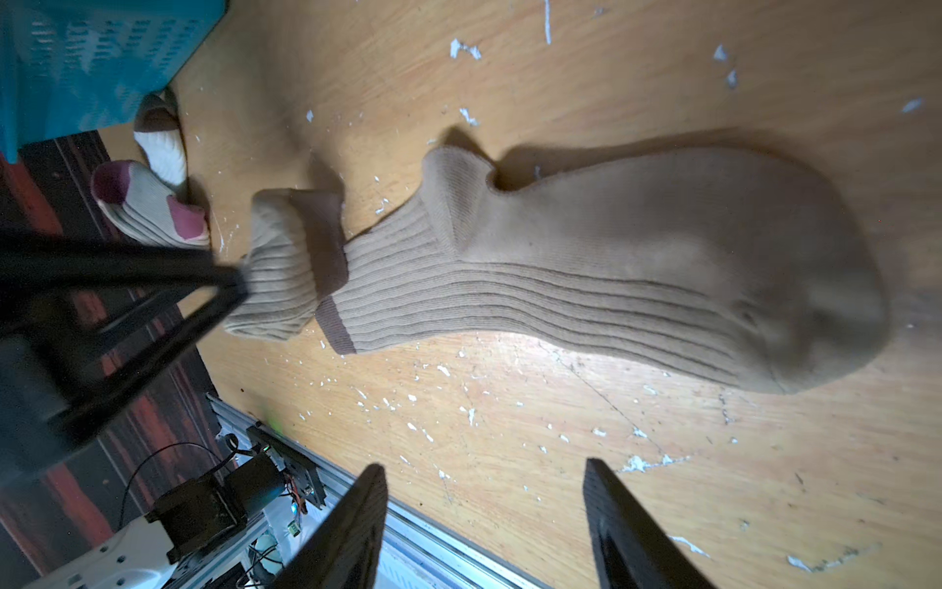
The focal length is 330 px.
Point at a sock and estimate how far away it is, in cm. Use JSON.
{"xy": [692, 262], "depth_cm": 11.6}
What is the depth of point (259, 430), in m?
0.50
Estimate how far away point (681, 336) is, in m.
0.12
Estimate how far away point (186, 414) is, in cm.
63.0
